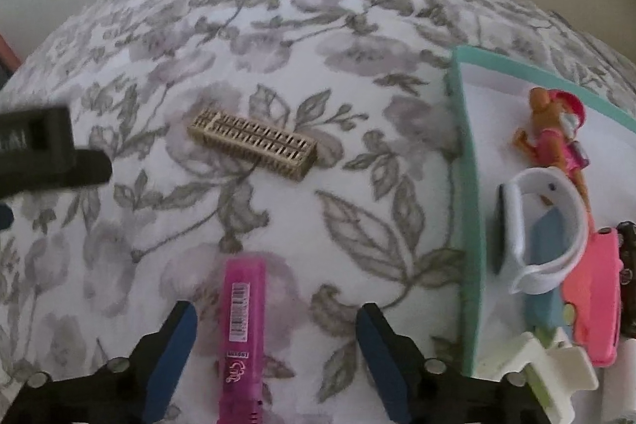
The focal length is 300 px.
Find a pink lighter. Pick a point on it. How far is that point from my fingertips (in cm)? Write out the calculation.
Where the fingertips would meet: pixel (276, 309), depth ≈ 12.9 cm
Pink lighter: pixel (242, 300), depth ≈ 13.0 cm
Ahead = object depth − fingertip depth = 13.0 − 12.9 = 0.1 cm
Right of the fingertips ≈ -1.5 cm
Down from the fingertips ≈ -0.4 cm
Total distance = √(ahead² + right² + down²) = √(0.1² + (-1.5)² + (-0.4)²) = 1.6 cm
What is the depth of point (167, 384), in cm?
8.0
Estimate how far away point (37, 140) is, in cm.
6.3
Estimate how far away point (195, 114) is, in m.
0.20
